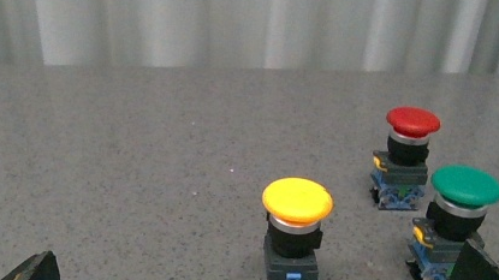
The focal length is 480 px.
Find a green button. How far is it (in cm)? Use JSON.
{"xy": [464, 185], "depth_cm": 28.1}
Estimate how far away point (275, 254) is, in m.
0.276
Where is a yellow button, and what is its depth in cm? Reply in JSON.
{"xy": [296, 200], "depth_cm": 26.3}
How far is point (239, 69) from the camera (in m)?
0.685
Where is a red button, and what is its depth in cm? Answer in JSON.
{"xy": [411, 121], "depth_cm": 35.3}
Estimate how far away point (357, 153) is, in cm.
46.5
